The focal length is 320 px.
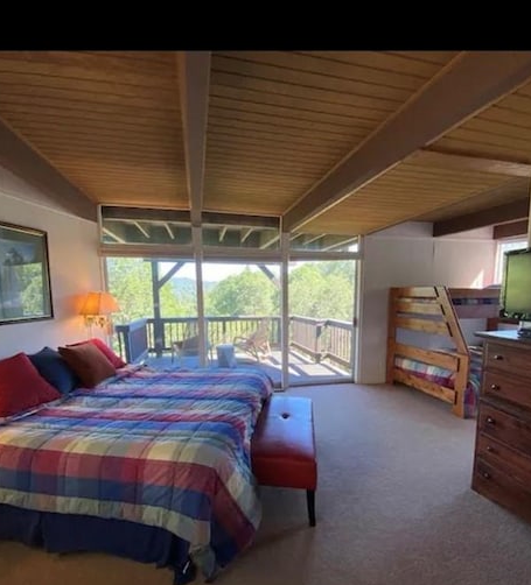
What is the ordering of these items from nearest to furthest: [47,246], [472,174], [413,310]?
1. [472,174]
2. [47,246]
3. [413,310]

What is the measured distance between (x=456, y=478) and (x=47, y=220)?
421 cm

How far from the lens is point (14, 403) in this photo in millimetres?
1983

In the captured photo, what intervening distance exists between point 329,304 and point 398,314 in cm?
104

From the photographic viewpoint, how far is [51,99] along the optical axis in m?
1.76

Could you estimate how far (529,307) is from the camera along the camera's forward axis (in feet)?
6.59

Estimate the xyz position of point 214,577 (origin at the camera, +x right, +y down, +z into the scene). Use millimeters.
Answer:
(-245, 1373, 1406)

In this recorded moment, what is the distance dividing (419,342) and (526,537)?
10.9 feet

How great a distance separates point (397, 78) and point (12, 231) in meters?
2.99

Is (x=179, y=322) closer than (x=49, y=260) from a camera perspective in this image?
No

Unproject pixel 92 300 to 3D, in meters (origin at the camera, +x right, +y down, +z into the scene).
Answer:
(-1.88, 0.11, 3.53)

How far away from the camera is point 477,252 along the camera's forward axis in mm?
4906

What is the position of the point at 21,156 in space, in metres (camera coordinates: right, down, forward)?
(-1.66, -0.91, 2.31)

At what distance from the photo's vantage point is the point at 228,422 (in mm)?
1831

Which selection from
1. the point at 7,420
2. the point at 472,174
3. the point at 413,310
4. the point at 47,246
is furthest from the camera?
the point at 413,310

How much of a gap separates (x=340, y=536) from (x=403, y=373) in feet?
10.2

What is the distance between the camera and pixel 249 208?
404 centimetres

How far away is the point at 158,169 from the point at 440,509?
331 centimetres

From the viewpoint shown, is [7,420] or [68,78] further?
[7,420]

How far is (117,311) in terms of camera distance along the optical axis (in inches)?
145

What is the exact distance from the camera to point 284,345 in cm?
450

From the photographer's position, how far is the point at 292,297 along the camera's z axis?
457 cm

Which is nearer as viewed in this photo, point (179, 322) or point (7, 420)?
point (7, 420)
